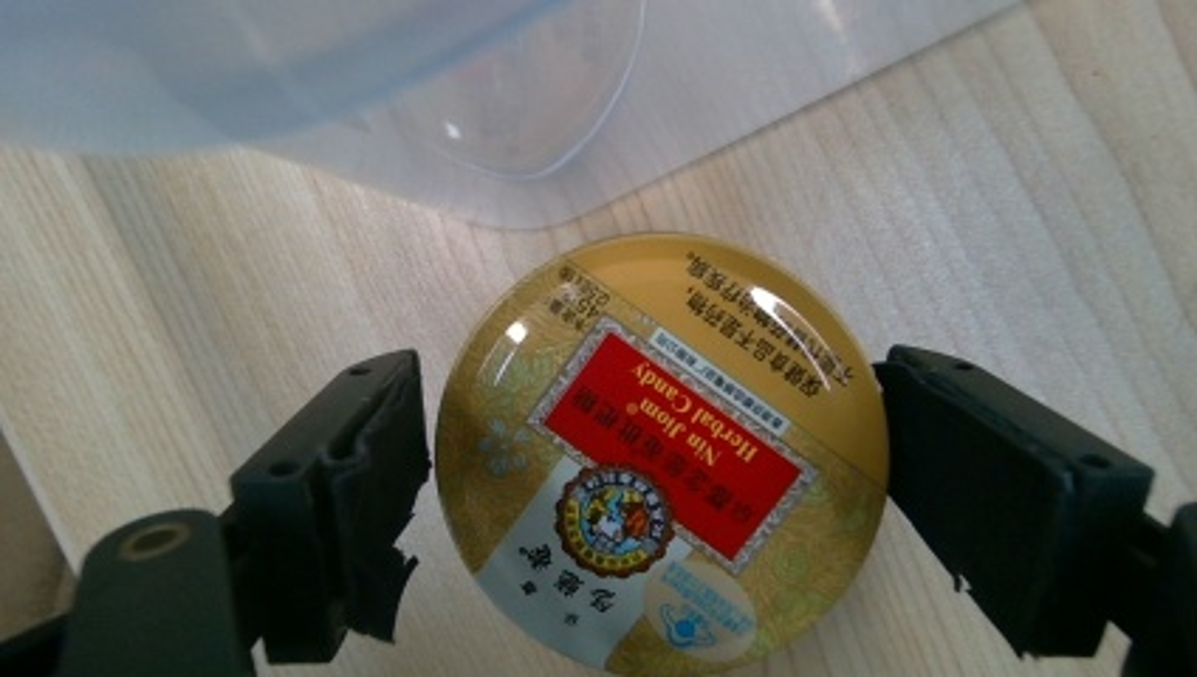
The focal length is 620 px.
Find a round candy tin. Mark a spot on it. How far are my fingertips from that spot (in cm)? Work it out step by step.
Where the fingertips would meet: at (645, 374), depth ≈ 11.2 cm
Round candy tin: at (662, 449), depth ≈ 9.2 cm
Ahead = object depth − fingertip depth = 9.2 − 11.2 = -2.0 cm
Right of the fingertips ≈ 0.1 cm
Down from the fingertips ≈ 1.0 cm
Total distance = √(ahead² + right² + down²) = √((-2.0)² + 0.1² + 1.0²) = 2.2 cm
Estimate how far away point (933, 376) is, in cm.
8.1
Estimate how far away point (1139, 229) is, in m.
0.11
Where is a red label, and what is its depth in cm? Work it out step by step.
Pixel: (630, 416)
Edges: (577, 377), (764, 514)
Span in pixels = √((764 − 577)² + (514 − 377)²) = 232 px
Physical span ≈ 3.5 cm
Distance from the camera = focal length × physical span / span in pixels = 620 × 3.5 / 232 = 9.4 cm
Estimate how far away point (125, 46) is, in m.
0.12
